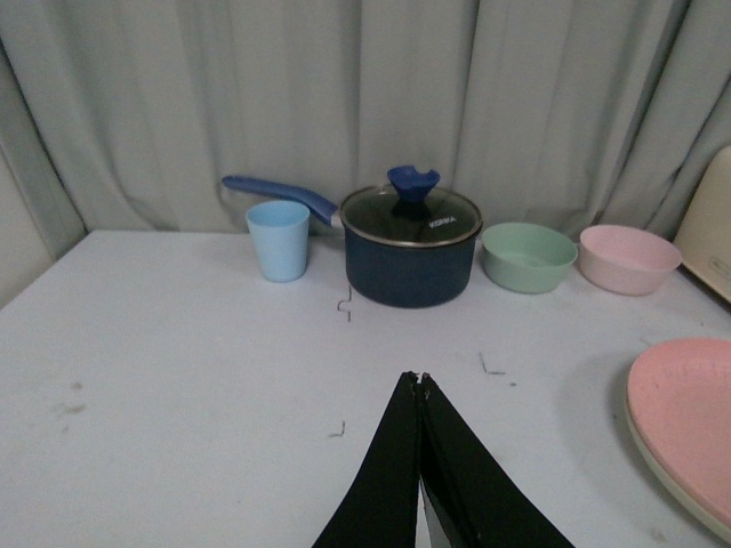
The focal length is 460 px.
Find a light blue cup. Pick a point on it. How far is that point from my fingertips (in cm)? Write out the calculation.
Where the fingertips would meet: pixel (405, 376), depth ≈ 10.2 cm
Light blue cup: pixel (286, 231), depth ≈ 52.9 cm
Forward = object depth - fingertip depth = 52.9 - 10.2 = 42.7 cm
Right of the fingertips ≈ -10.0 cm
Down from the fingertips ≈ -7.9 cm
Straight-line distance = √(forward² + right² + down²) = √(42.7² + (-10.0)² + (-7.9)²) = 44.6 cm
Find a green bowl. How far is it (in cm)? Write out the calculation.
Position in the image: (529, 271)
Opposite edges: (483, 258), (576, 258)
Span in pixels = 576 - 483 = 93 px
Actual span ≈ 11.4 cm
Distance = focal length × actual span / span in pixels = 460 × 11.4 / 93 = 56.4 cm
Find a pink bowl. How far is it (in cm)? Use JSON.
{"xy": [628, 256], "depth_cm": 62.2}
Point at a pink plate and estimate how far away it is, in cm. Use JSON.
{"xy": [679, 383], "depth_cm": 42.3}
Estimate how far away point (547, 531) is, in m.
0.060
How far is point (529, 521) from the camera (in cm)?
6.2
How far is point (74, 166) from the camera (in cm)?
60.2
